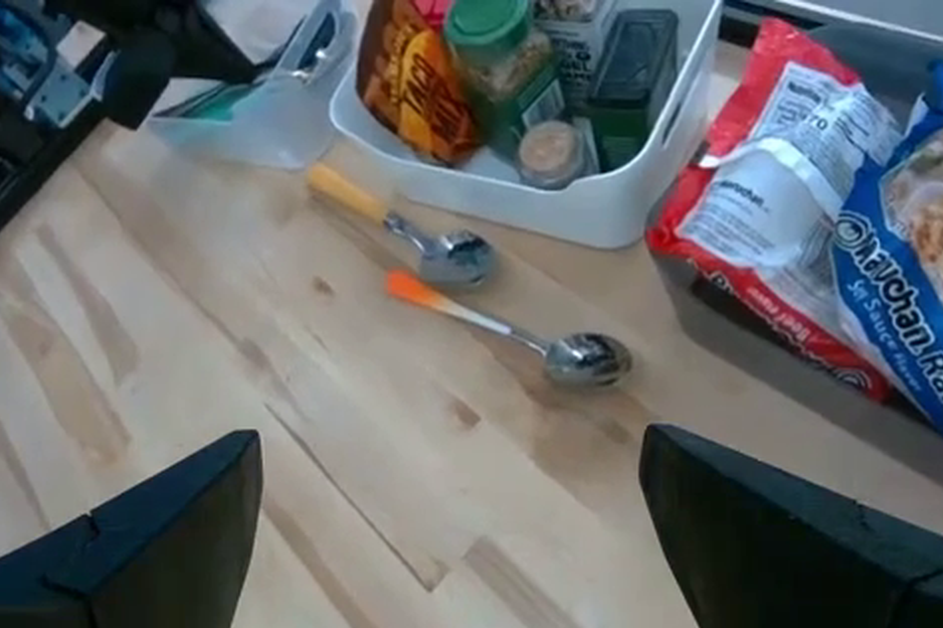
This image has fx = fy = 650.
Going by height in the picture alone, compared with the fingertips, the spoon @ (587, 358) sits higher.
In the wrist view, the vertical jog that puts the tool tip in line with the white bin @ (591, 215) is 5 millimetres up.
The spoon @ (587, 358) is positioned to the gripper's right.
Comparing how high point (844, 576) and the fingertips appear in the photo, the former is lower.
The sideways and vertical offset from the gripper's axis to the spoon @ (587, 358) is 81 millimetres to the right and 62 millimetres down.
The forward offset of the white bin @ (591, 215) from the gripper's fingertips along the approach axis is 246 millimetres.
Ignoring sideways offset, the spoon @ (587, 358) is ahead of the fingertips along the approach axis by 211 millimetres.
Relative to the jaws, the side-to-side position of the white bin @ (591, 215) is 86 millimetres to the right.
